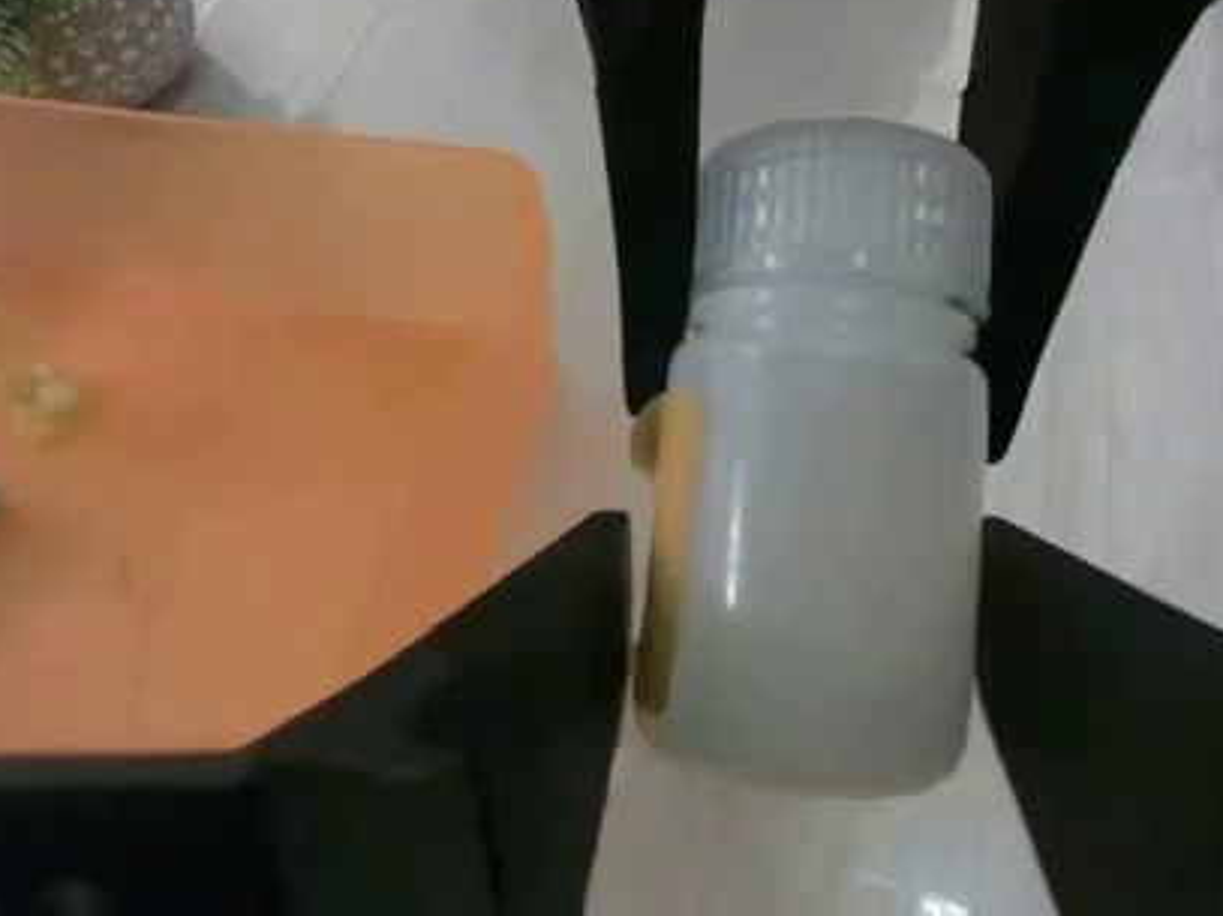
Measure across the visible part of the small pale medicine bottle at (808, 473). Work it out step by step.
Actual size ~ 6.3 cm
Endpoints: (792, 782), (827, 122)
Size in the image = sqrt((827 - 792)**2 + (782 - 122)**2) = 661 px
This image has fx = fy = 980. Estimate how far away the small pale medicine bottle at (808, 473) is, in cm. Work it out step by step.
Distance from the camera = focal length * actual size / size in the image = 980 * 6.3 / 661 = 9.3 cm
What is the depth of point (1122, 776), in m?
0.073
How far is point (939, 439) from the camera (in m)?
0.093
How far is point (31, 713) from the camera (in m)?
0.236
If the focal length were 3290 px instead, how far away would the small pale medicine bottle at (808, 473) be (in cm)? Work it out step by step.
Distance from the camera = focal length * actual size / size in the image = 3290 * 6.3 / 661 = 31.4 cm
